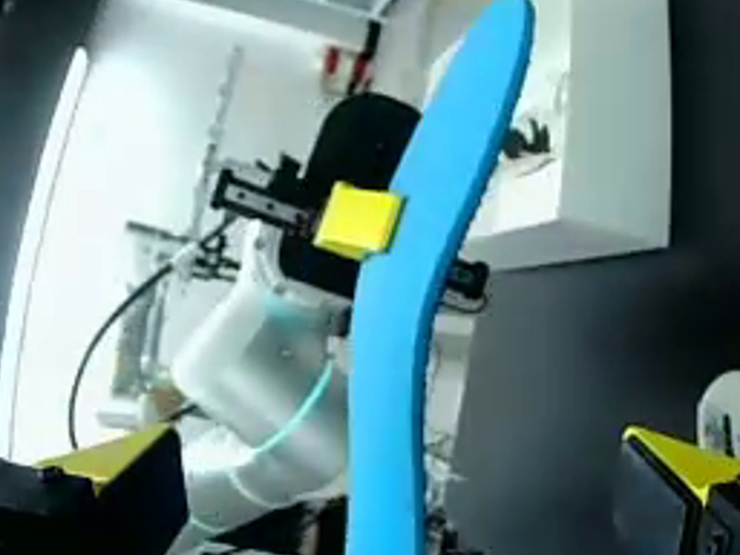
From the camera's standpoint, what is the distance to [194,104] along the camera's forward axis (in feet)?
14.895

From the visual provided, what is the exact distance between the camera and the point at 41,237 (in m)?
4.247

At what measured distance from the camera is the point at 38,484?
0.075m

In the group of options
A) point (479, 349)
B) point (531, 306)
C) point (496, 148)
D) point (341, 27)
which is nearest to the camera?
point (496, 148)

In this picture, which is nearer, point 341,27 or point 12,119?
point 12,119

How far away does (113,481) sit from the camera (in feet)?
0.277

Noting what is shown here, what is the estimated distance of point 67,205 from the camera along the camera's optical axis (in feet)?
14.156

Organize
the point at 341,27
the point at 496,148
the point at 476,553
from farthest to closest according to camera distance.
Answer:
1. the point at 341,27
2. the point at 476,553
3. the point at 496,148

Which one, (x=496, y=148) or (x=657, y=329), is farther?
(x=657, y=329)

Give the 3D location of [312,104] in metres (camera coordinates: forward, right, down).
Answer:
(4.770, -0.474, -1.384)

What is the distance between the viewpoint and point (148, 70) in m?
4.492

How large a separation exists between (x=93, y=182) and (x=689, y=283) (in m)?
4.622

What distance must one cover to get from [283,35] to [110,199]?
6.335ft

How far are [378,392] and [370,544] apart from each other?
0.057 meters

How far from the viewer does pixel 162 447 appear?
10.5cm

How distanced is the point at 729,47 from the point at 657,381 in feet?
1.100

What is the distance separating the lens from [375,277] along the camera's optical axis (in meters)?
0.221

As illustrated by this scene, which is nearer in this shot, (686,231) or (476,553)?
(686,231)

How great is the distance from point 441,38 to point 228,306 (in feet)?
11.448

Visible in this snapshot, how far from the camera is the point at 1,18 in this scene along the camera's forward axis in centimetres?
402.1

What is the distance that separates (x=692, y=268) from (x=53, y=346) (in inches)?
184.27

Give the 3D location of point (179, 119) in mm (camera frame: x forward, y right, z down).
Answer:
(4513, -1501, -1215)

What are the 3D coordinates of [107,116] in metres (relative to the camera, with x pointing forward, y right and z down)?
(4.406, -2.091, -1.234)
